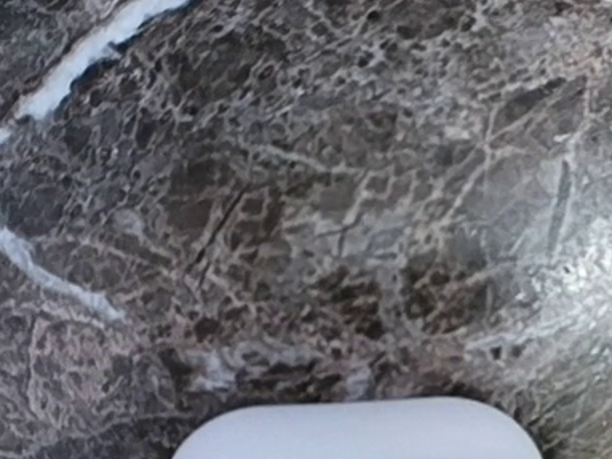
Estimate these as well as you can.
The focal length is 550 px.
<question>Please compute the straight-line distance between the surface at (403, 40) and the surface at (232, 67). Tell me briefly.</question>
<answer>0.028 meters or so.</answer>
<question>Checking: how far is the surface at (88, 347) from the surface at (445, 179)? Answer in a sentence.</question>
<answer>It's about 0.071 meters.</answer>
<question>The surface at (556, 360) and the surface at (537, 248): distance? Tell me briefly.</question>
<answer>Around 0.022 meters, point to point.</answer>
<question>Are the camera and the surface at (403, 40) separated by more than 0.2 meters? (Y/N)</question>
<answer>N.</answer>
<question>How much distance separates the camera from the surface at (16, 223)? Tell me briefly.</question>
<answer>0.092 meters or so.</answer>
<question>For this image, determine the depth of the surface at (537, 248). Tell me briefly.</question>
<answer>Approximately 0.089 meters.</answer>
